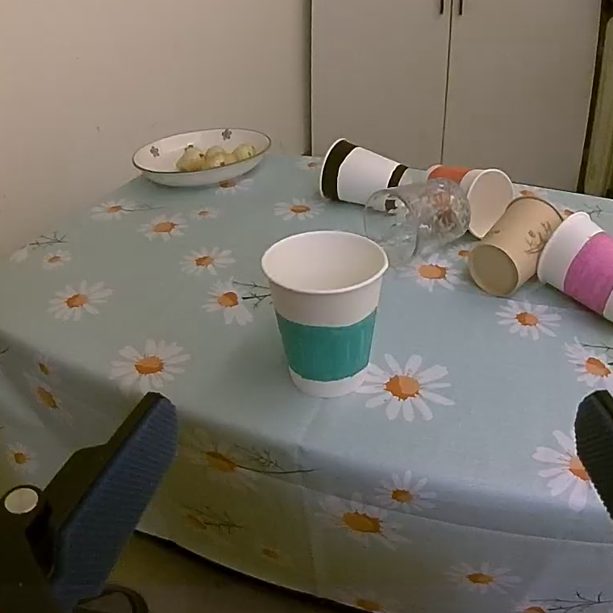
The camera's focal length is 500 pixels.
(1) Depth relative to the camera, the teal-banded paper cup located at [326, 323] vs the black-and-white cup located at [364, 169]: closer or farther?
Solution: Closer
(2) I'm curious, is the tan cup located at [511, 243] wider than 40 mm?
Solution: Yes
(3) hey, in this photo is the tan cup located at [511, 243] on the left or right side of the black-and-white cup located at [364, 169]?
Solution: Right
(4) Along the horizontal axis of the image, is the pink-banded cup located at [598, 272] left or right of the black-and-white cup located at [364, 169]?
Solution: Right
